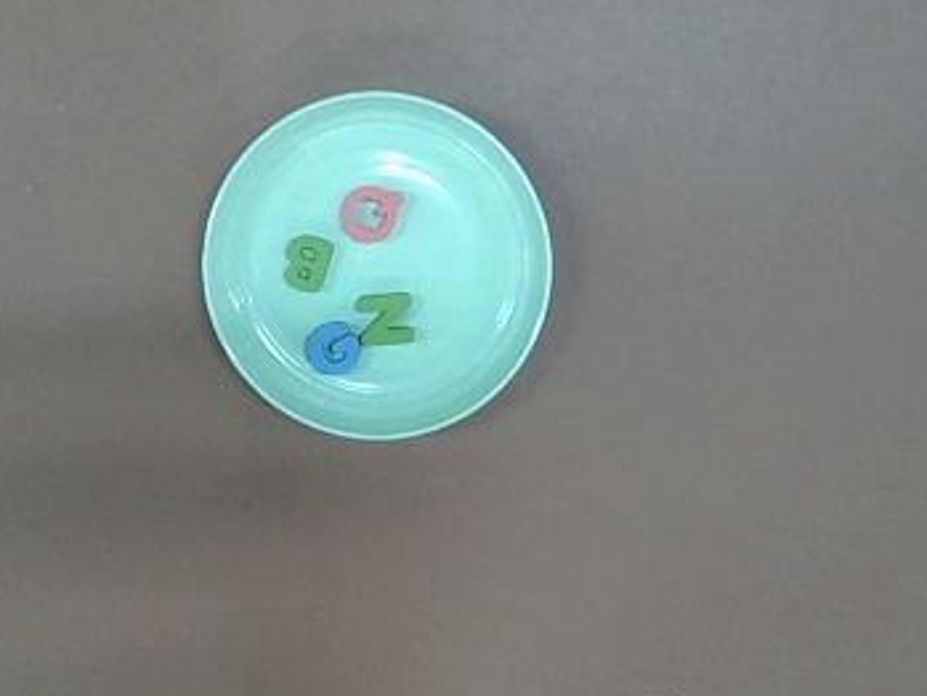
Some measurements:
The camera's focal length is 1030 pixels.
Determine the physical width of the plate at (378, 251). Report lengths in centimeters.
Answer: 19.8 centimeters
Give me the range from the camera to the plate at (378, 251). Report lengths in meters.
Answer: 0.603 meters
